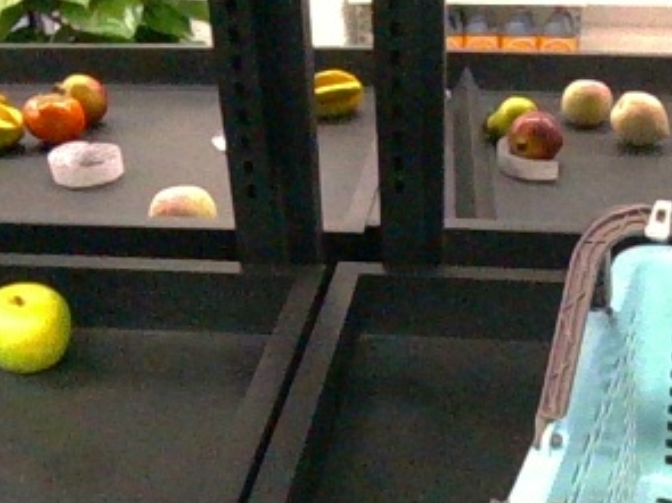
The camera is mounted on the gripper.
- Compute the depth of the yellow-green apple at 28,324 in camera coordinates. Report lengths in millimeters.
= 872
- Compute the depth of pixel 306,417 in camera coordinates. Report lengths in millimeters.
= 722
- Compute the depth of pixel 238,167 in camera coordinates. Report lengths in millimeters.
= 892
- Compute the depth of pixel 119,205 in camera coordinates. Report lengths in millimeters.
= 1251
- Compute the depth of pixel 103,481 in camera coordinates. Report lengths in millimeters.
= 742
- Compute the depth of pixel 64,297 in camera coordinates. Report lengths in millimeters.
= 953
